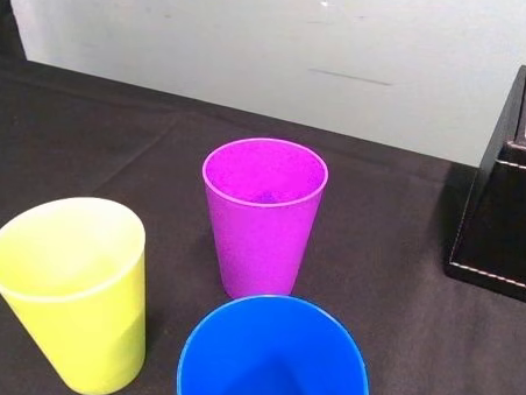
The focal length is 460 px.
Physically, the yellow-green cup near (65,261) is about 87 millimetres in length.
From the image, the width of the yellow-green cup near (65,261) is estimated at 56 millimetres.
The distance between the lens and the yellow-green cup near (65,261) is 220 millimetres.
